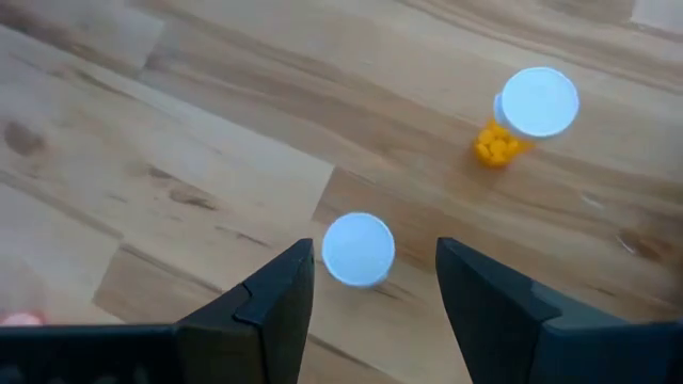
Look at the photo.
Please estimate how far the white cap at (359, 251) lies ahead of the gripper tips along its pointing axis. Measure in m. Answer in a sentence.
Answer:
The along-axis distance from the fingertips to the white cap at (359, 251) works out to 0.016 m.
